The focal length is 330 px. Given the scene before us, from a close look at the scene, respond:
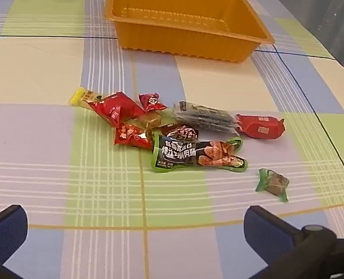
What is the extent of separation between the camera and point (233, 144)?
393 mm

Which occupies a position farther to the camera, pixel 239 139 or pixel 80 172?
pixel 239 139

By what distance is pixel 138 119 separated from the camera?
401 mm

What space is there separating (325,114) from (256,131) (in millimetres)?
174

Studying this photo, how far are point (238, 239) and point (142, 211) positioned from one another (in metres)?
0.102

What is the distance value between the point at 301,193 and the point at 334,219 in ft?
0.177

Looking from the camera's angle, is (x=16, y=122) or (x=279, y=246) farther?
(x=16, y=122)

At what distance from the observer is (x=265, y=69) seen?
0.567 meters

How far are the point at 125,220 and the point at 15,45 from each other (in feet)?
1.148

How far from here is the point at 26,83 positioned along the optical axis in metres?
0.420

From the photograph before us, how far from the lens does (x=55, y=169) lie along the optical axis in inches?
13.28

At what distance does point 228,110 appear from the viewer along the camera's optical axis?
466 mm

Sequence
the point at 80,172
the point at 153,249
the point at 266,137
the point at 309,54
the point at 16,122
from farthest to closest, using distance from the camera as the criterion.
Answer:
1. the point at 309,54
2. the point at 266,137
3. the point at 16,122
4. the point at 80,172
5. the point at 153,249

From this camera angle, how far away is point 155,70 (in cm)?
49.6

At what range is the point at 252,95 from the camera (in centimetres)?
50.3

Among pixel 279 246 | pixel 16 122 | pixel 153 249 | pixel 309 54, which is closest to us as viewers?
pixel 279 246

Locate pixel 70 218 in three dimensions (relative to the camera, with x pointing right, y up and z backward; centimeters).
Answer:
(-9.7, -7.7, -30.2)

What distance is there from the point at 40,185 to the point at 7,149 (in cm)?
6.4

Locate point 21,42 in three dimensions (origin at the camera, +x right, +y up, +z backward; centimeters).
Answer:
(-24.4, 15.9, -48.4)

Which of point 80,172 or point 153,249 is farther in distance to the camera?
point 80,172

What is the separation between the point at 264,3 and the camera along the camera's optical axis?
0.813 m

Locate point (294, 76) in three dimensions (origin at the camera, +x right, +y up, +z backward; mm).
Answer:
(228, 113, -573)

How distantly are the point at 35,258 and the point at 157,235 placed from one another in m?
0.116
